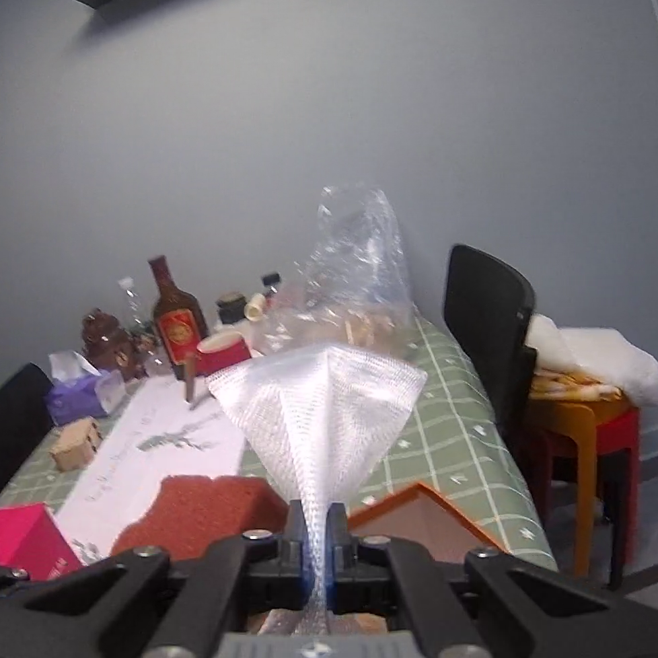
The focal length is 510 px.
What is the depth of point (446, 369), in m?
0.748
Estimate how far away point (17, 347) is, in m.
1.182
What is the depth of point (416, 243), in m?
1.045
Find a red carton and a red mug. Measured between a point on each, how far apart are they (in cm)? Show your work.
Red carton: at (25, 537), depth ~ 43.1 cm
Red mug: at (223, 350), depth ~ 83.8 cm
Gap in the image plane ~ 25.7 cm
Depth gap = 83.8 - 43.1 = 40.7 cm
Straight-line distance = sqrt(gap in the image plane**2 + depth gap**2) = sqrt(25.7**2 + 40.7**2) = 48.1 cm
